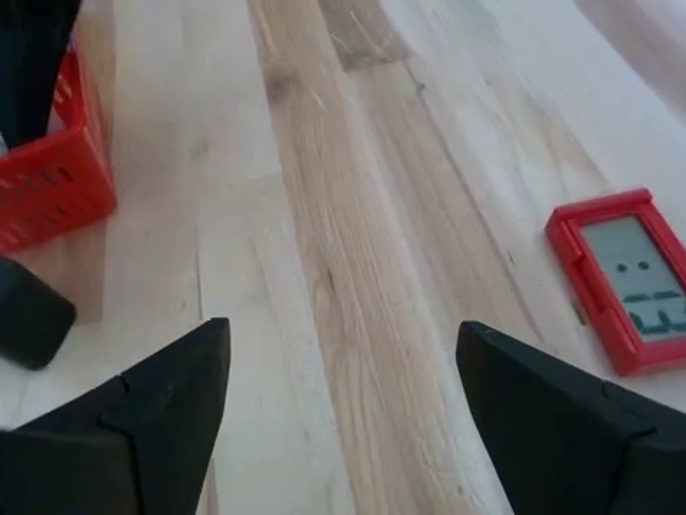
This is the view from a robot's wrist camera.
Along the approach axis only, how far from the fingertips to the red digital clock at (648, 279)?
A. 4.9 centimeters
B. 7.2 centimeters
A.
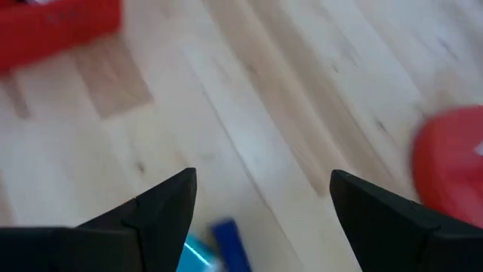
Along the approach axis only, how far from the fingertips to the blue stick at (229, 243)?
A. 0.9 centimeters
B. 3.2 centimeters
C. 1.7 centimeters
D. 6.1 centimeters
B.
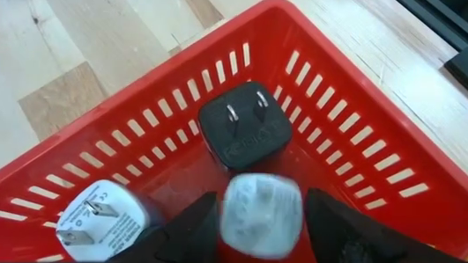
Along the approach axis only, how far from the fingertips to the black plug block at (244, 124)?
1.7 centimeters
